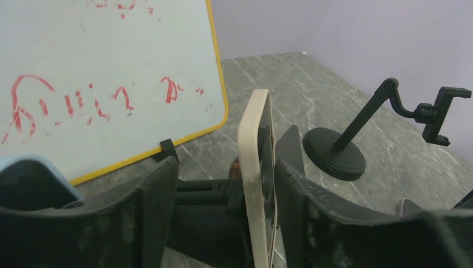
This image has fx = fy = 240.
**Question:** Horizontally in the image, is the round-based stand @ x=342, y=164 on the left or the right of the cream-cased phone?
**Answer:** Right.

**Question:** Relative to the photo, should the cream-cased phone be pushed down or up so it arrives at the round-based stand @ x=342, y=164?
**Answer:** Down.

**Question:** The cream-cased phone stays put while the round-based stand @ x=342, y=164 is moved to it. Is that move closer to the camera or farther from the camera?
**Answer:** Closer.

